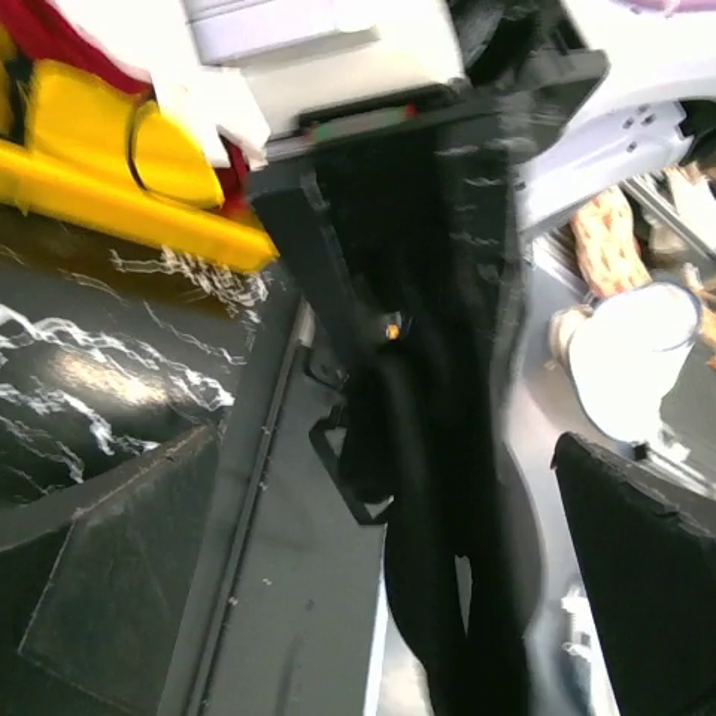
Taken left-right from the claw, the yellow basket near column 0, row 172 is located 264 mm to the left.
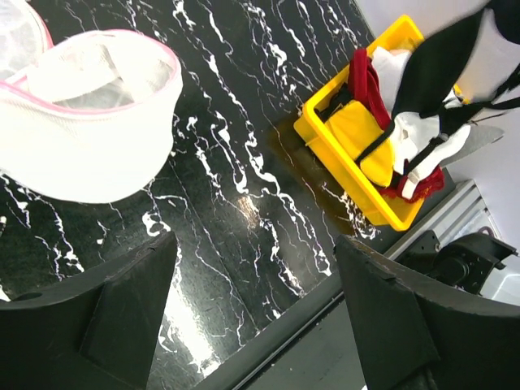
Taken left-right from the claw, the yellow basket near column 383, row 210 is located 183 mm to the right.
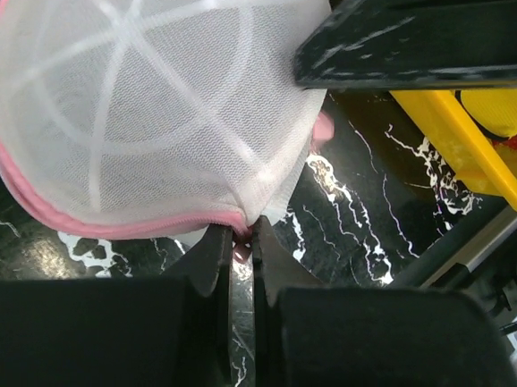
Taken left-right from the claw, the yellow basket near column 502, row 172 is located 203 mm to the right.
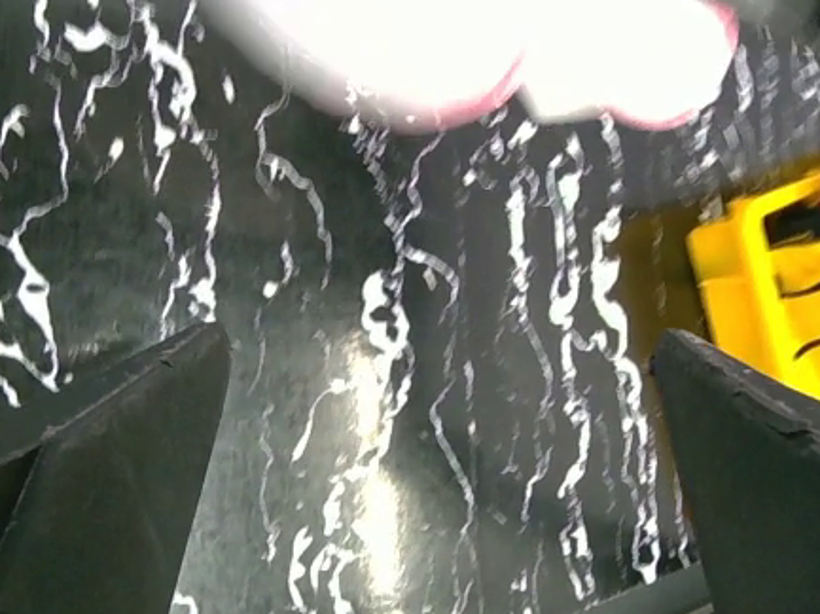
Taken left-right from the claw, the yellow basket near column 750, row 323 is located 204 mm to the right.
